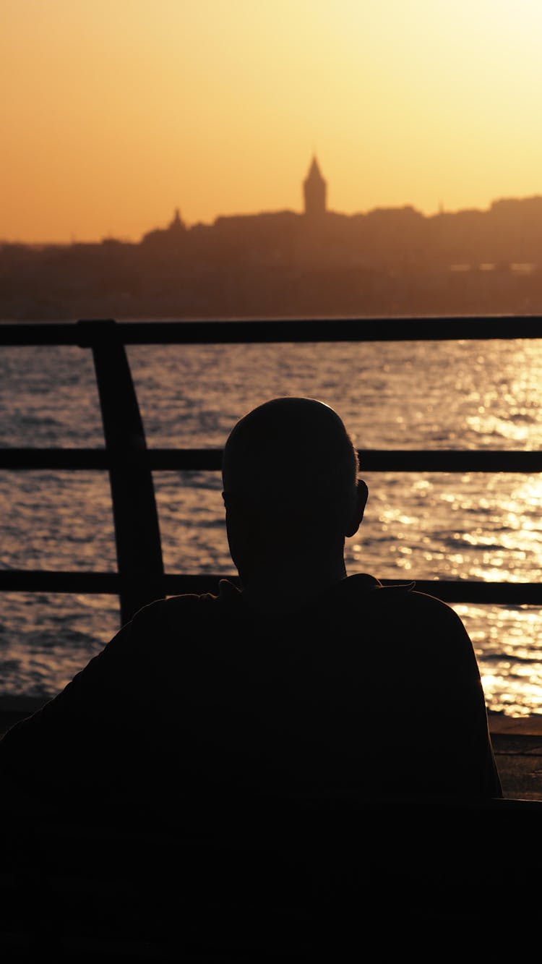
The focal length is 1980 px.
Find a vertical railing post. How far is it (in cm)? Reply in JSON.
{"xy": [125, 471], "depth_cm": 427.4}
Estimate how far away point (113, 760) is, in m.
1.996
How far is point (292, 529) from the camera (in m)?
1.950
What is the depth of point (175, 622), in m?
1.976
